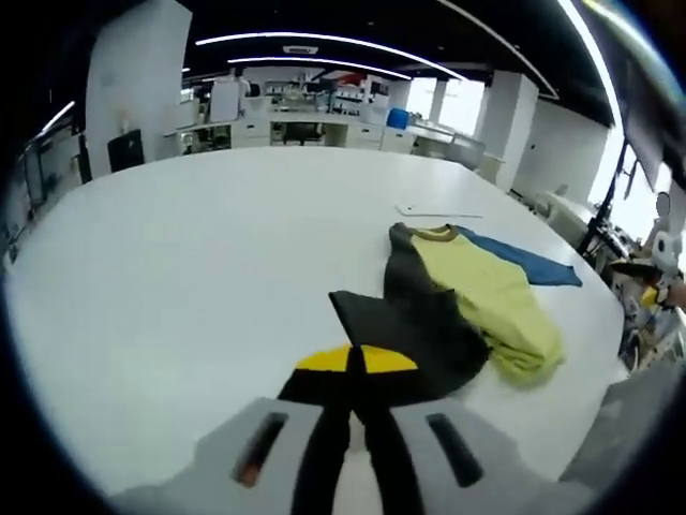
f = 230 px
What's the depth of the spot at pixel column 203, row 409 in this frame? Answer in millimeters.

137 mm.

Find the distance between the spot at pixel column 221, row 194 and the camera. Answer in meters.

0.458 m.

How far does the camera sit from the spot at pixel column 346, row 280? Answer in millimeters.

308 mm.

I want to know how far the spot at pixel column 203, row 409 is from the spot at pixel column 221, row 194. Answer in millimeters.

461 mm.

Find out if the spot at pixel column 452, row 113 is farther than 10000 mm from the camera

No.

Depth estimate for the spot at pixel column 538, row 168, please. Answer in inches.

138.2 in.

